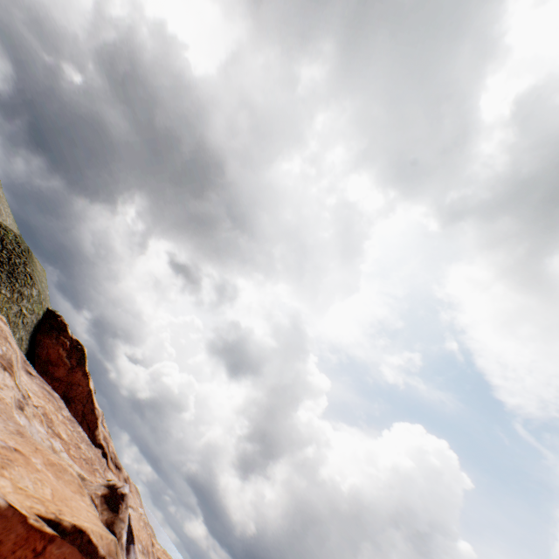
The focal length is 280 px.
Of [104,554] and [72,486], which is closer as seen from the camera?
[104,554]

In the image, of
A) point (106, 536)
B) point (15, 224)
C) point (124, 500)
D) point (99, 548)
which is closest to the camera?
point (99, 548)

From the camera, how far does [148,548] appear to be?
3128 cm

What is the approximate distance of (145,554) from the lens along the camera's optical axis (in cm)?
2922

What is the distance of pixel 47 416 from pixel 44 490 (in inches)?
955

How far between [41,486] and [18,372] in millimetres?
12804

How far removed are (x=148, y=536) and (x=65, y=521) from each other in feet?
106

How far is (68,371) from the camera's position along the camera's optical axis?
153 ft

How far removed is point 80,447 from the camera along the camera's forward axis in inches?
1196

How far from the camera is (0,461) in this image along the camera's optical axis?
982cm

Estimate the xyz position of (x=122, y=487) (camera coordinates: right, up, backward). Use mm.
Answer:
(-13892, -18458, -24766)

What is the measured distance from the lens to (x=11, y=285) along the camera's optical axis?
134 ft

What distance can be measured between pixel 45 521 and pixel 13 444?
4.33m

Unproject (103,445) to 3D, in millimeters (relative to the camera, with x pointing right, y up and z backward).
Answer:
(-30933, -29091, -49125)

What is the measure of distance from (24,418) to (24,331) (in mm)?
35218

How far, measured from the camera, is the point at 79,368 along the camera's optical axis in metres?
48.1

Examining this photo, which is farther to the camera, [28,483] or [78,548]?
[28,483]

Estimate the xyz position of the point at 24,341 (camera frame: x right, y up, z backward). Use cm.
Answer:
(-3816, -933, -4175)

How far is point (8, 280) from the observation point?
40.5 meters

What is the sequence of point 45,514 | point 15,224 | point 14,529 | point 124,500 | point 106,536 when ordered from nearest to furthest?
point 14,529 < point 45,514 < point 106,536 < point 124,500 < point 15,224

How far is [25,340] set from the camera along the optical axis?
1670 inches

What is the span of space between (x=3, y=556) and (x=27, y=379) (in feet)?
101

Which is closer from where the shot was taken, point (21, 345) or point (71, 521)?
point (71, 521)
